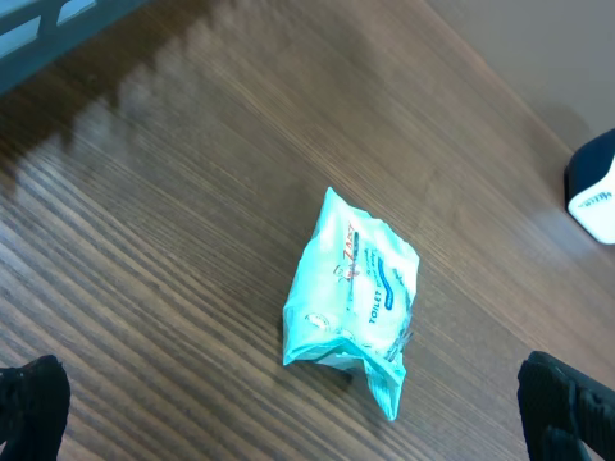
**Question:** distance the spot at <597, 378> and the spot at <537, 368>
[metres]
**Answer:** I get 0.383 m.

**Question:** What depth does the camera see the spot at <247, 211> at (metres)?
**Answer:** I'd estimate 0.245 m.

**Question:** How far is the spot at <236, 150> located from the spot at <420, 250> (metres)?
**Answer:** Roughly 0.157 m in a straight line.

